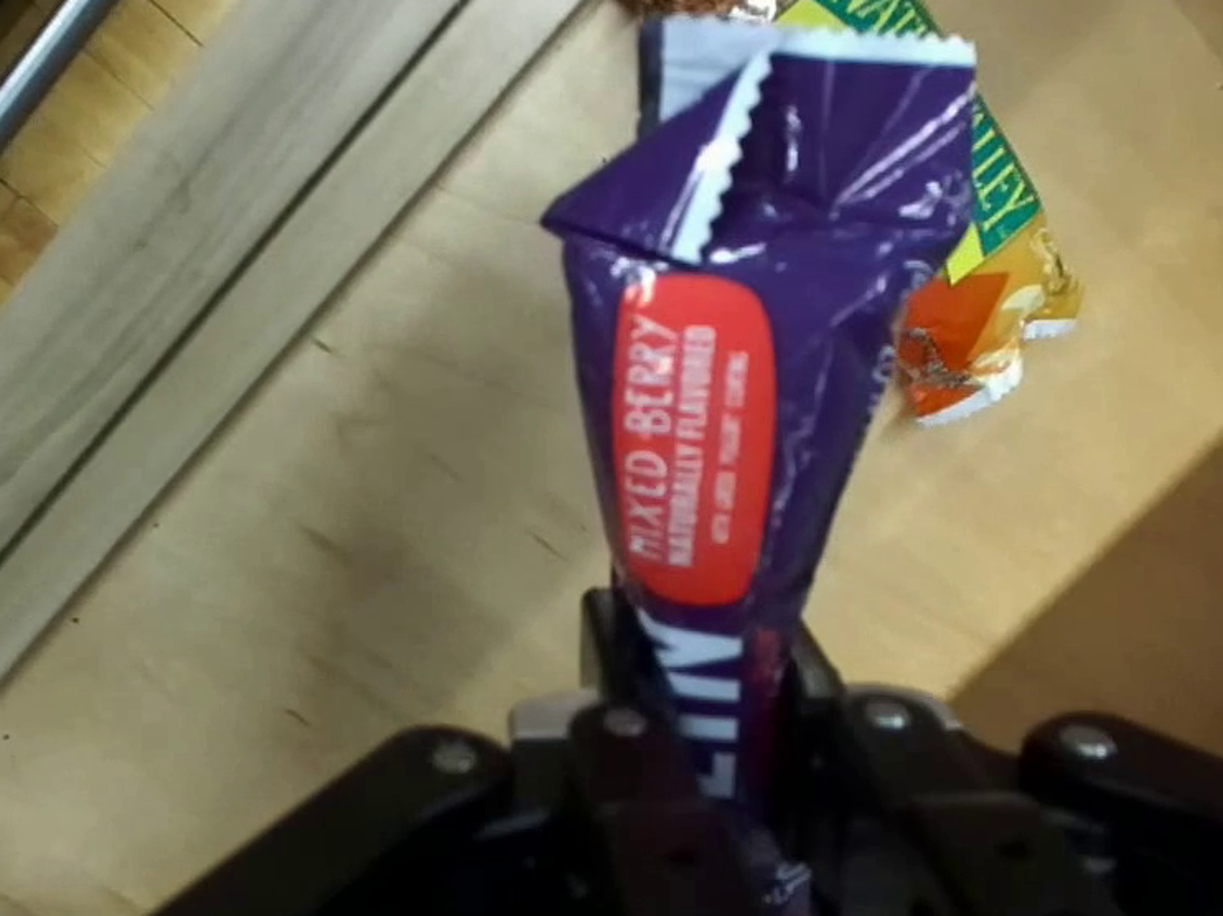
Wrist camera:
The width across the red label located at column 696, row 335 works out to 0.6 inches.
